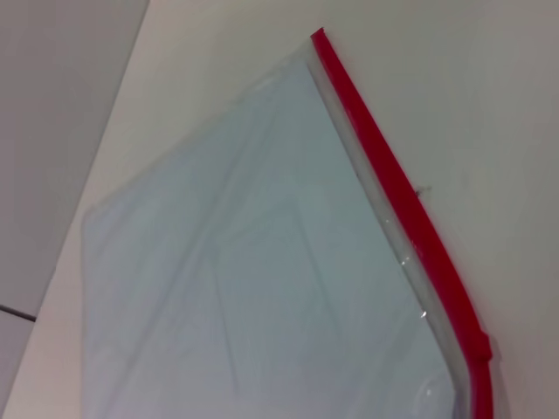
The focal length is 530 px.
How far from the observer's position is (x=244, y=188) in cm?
34.8

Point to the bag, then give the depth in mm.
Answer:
(254, 279), 304 mm

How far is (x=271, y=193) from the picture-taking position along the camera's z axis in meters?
0.330

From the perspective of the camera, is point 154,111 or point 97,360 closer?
point 97,360

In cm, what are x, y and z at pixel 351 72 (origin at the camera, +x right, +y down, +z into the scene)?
(5.0, -8.9, 34.2)

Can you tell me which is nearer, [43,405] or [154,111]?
[43,405]

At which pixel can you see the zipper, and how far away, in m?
(393, 187), 0.277 m

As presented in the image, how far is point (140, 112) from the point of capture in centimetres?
48.8

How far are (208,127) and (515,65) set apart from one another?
8.71 inches

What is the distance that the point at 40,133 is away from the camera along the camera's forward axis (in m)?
0.448

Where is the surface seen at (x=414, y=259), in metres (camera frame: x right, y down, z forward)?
(0.066, 0.022, 0.250)

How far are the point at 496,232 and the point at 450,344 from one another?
5.3cm

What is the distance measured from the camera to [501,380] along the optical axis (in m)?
0.205

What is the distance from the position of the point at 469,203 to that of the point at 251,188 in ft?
0.465

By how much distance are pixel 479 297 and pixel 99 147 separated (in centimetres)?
38.2

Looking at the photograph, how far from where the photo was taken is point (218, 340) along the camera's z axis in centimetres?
29.8

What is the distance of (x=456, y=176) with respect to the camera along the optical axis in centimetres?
25.9

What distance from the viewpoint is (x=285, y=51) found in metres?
0.397

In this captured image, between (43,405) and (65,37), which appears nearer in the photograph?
(43,405)
